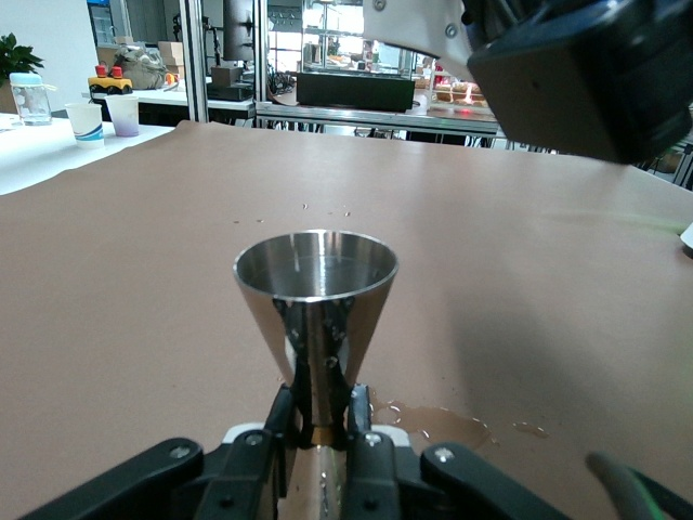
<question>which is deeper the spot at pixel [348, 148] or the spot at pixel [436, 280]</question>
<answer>the spot at pixel [348, 148]</answer>
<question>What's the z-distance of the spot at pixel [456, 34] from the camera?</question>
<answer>0.241 m</answer>
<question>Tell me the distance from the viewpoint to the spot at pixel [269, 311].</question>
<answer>0.109 m</answer>
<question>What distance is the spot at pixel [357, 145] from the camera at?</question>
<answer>1.051 m</answer>
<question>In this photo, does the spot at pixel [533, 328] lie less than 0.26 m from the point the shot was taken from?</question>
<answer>no</answer>
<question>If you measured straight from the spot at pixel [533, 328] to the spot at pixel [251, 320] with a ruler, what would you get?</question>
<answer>0.249 m</answer>
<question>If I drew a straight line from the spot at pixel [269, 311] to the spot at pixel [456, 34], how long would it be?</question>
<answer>0.213 m</answer>
